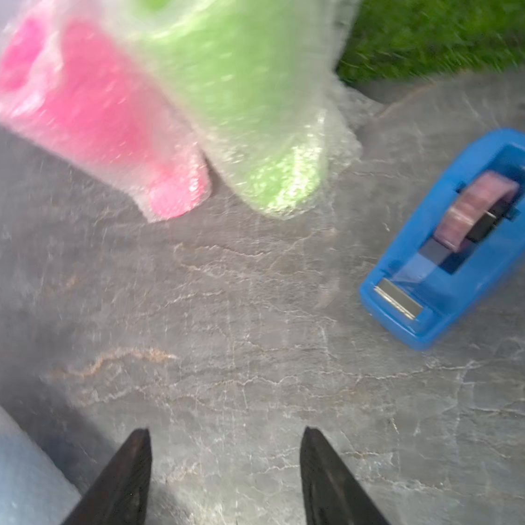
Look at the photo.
To drag the bubble wrap at [54, 82] away from the centre of the photo, which way should it be pulled, left or right? Answer: Left.
Would the centre of the photo get closer to the bubble wrap at [54, 82] if the bubble wrap at [54, 82] were nudged slightly leftward? Answer: No.
